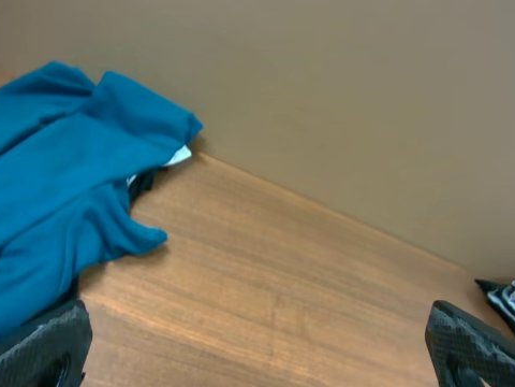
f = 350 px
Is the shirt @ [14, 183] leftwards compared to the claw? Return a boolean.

true

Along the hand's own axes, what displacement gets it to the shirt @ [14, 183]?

left 0.231 m, down 0.061 m, forward 0.223 m

